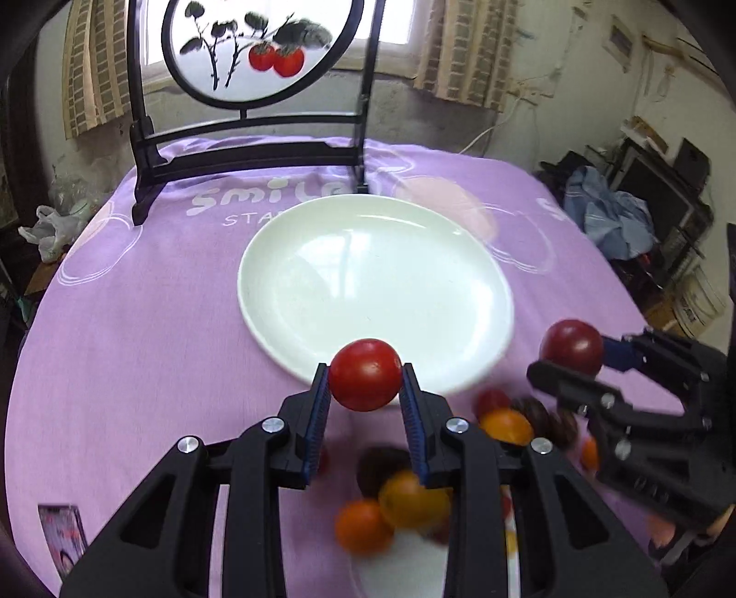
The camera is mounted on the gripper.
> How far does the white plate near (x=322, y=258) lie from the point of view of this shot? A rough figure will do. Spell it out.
twenty-nine centimetres
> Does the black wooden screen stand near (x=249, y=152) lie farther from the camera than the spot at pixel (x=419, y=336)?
yep
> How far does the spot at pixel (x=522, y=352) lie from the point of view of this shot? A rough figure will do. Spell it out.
twenty-five centimetres
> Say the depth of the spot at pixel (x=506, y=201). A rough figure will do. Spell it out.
forty-three centimetres
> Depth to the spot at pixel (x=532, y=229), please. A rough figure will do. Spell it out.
thirty-nine centimetres
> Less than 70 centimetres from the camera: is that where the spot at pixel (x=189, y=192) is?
yep
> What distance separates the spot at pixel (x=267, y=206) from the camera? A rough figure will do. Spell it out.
thirty-three centimetres
